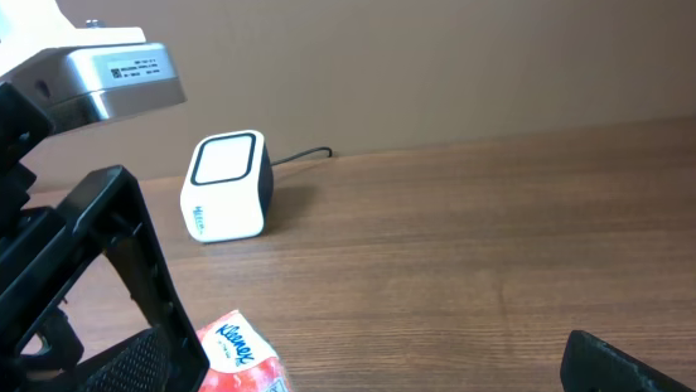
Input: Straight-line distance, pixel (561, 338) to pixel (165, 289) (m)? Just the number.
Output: 0.267
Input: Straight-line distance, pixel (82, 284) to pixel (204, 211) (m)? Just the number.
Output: 0.151
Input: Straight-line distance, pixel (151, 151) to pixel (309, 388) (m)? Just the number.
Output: 0.521
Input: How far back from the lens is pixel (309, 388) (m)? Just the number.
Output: 0.283
